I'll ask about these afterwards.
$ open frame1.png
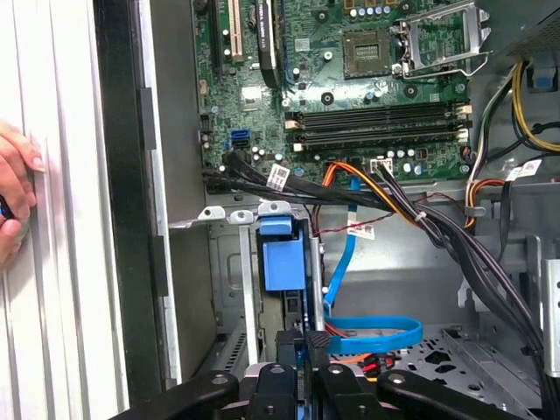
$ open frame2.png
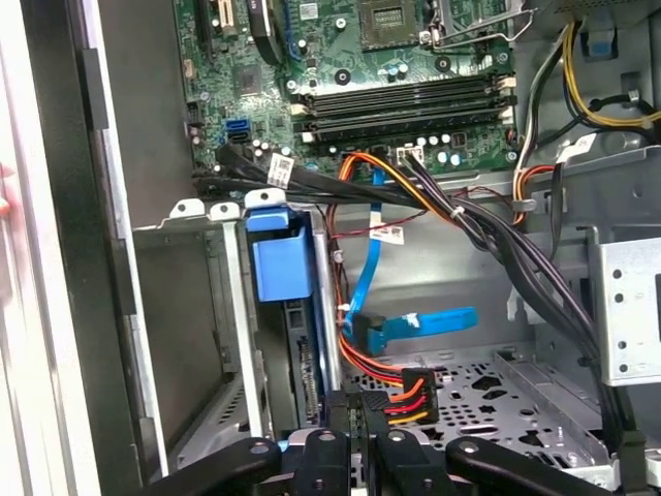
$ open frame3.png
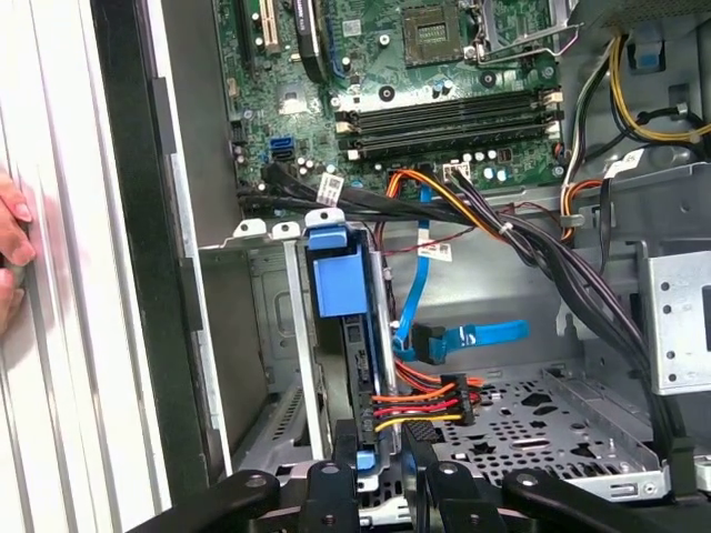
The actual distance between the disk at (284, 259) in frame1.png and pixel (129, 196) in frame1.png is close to nine centimetres.
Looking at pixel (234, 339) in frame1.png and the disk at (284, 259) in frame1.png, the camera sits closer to the disk at (284, 259) in frame1.png.
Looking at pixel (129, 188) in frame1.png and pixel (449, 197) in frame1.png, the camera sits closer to pixel (129, 188) in frame1.png.
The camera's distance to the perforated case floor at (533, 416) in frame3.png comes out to twenty-eight centimetres.
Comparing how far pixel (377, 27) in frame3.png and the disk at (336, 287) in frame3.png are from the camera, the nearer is the disk at (336, 287) in frame3.png.
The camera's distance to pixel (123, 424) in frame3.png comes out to thirty-seven centimetres.
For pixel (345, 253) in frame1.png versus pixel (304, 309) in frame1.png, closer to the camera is pixel (304, 309) in frame1.png.
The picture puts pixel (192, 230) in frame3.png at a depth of nineteen centimetres.
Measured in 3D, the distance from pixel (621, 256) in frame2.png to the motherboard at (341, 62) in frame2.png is twenty-three centimetres.
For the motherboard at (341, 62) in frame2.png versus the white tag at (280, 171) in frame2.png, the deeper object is the motherboard.
